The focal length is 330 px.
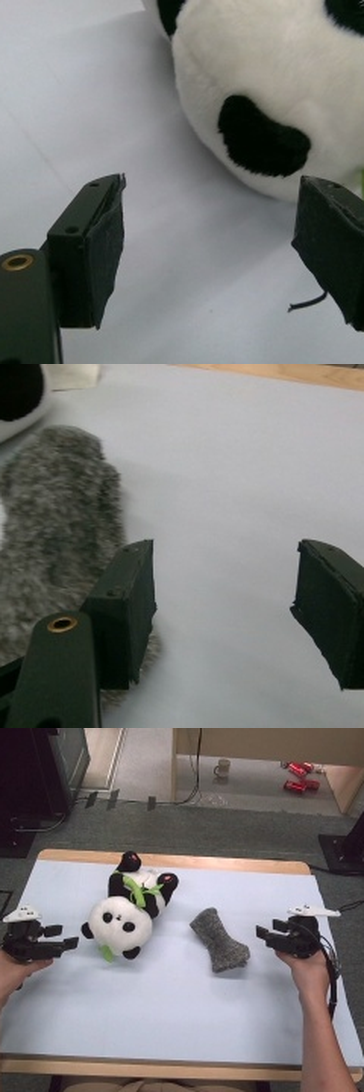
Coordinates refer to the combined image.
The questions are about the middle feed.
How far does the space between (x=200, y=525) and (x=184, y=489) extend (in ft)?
0.12

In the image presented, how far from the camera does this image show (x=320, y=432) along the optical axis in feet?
0.78

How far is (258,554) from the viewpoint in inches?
7.49

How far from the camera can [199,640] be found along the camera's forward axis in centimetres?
16.8

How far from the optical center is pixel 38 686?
0.05 m

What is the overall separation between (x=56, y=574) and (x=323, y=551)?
0.399ft

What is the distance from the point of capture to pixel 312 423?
246 millimetres

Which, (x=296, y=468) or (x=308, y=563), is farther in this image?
(x=296, y=468)

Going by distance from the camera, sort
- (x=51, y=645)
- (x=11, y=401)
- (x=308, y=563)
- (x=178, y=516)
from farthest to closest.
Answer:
(x=11, y=401) > (x=178, y=516) > (x=308, y=563) > (x=51, y=645)

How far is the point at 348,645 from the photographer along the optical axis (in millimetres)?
69

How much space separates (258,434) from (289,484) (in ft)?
0.19

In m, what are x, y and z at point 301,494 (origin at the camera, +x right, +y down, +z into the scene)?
(0.077, -0.033, 0.209)

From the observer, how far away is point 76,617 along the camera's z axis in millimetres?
71

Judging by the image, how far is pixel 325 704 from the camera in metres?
0.14

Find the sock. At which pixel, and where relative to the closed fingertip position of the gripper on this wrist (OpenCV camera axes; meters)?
(54, 552), offset (-0.076, -0.003, 0.050)

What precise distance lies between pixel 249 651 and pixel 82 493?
0.396ft

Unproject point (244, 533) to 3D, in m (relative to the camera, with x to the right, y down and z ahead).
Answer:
(0.039, -0.008, 0.200)

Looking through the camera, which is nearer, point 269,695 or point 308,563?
point 308,563
